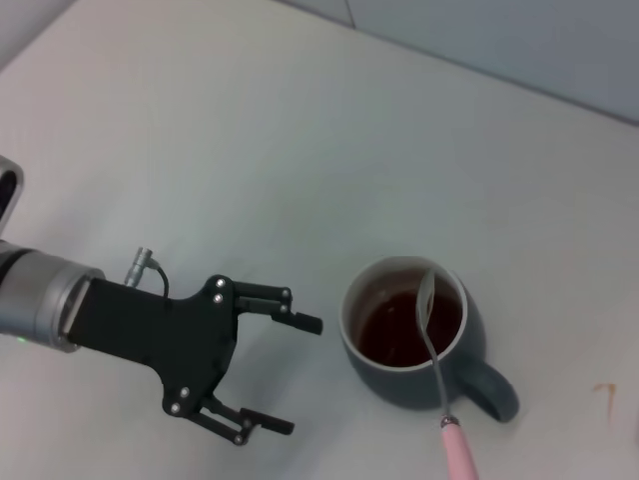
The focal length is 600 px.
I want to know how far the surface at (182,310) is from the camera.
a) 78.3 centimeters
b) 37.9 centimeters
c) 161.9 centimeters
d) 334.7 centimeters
b
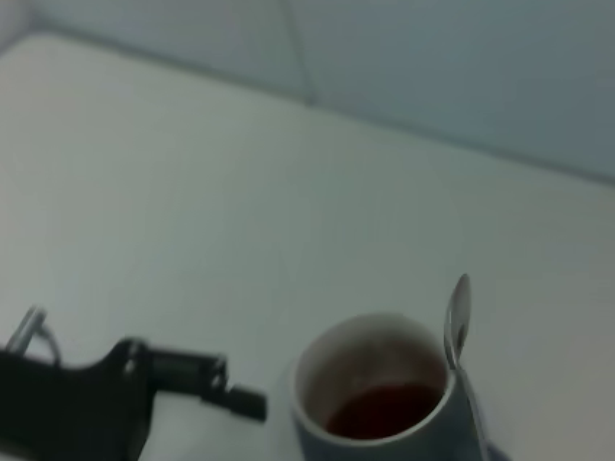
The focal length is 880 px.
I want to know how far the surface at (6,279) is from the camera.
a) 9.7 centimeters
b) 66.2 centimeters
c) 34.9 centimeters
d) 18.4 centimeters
b
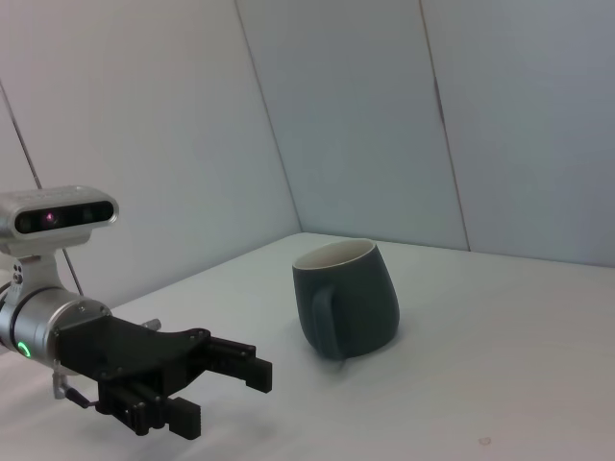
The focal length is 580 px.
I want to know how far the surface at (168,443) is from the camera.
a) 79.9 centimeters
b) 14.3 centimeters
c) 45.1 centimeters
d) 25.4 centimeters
c
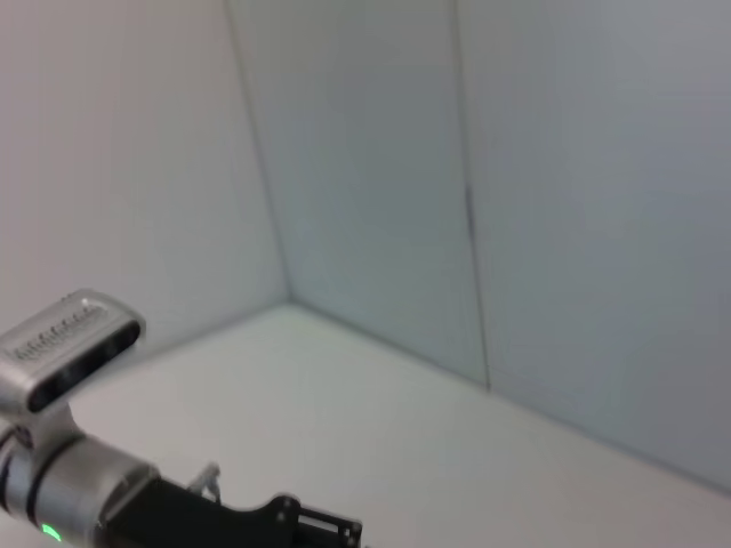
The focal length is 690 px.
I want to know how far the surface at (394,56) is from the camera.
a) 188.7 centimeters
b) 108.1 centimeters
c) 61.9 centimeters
c
